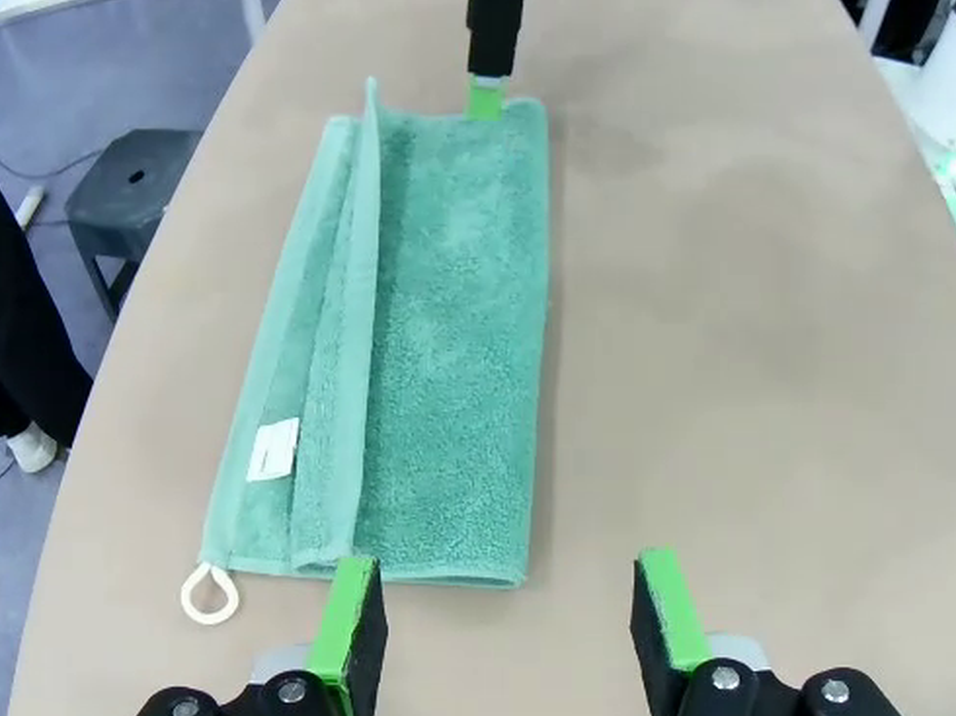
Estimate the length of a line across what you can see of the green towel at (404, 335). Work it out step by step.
Actual span ≈ 17.0 cm
Opposite edges: (263, 323), (540, 347)
Span in the image = √((540 − 263)² + (347 − 323)²) = 278 px
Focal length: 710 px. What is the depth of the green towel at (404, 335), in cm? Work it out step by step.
Distance = focal length × actual span ÷ span in the image = 710 × 17.0 ÷ 278 = 43.4 cm
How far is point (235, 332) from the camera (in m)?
0.415
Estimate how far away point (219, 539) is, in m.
0.347
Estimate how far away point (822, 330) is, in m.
0.412
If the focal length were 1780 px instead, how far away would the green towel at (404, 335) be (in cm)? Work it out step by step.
Distance = focal length × actual span ÷ span in the image = 1780 × 17.0 ÷ 278 = 108.8 cm
